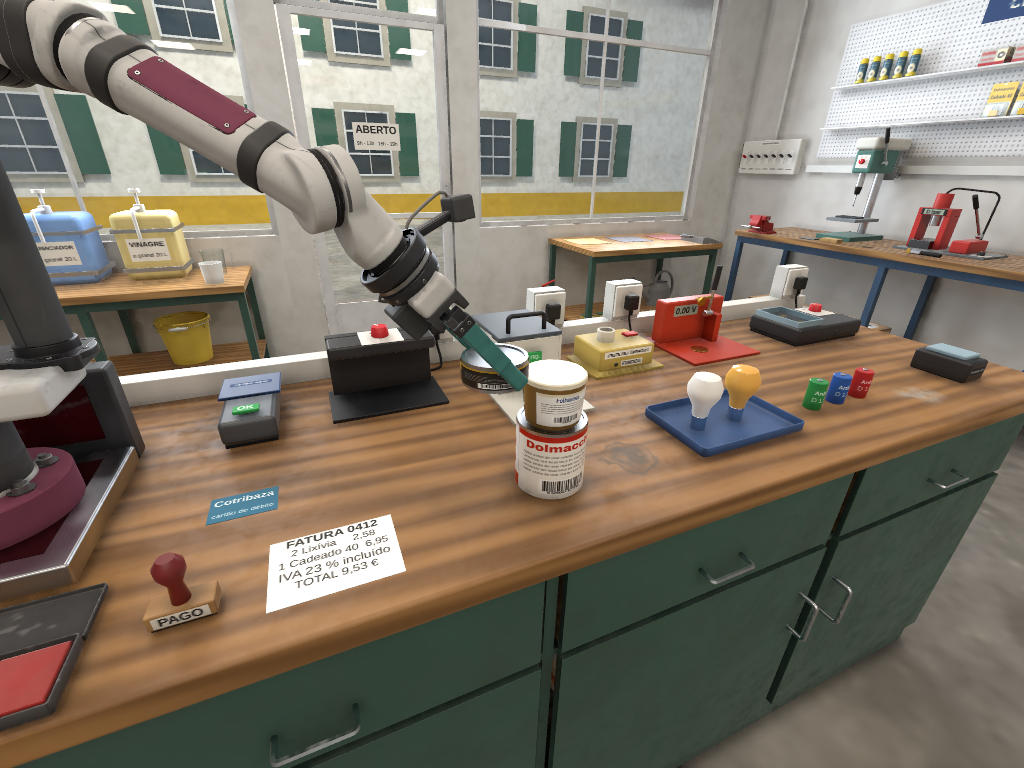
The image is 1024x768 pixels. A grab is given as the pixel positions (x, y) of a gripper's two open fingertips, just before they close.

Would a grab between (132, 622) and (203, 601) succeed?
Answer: No

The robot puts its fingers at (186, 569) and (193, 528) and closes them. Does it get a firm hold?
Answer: No

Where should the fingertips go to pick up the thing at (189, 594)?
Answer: [[147, 588], [199, 572]]

